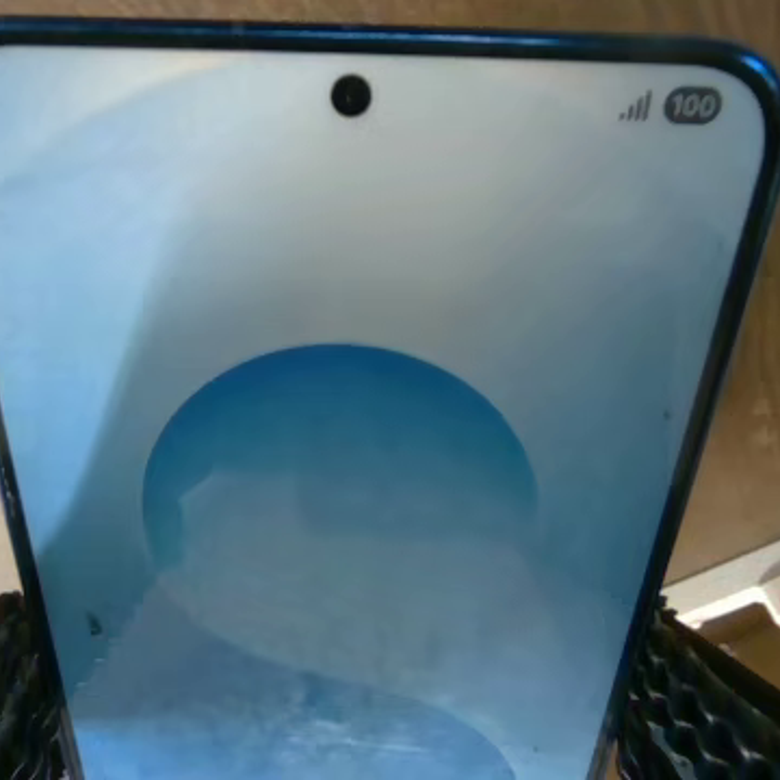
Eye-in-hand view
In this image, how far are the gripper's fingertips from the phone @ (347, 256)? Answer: 2.2 inches
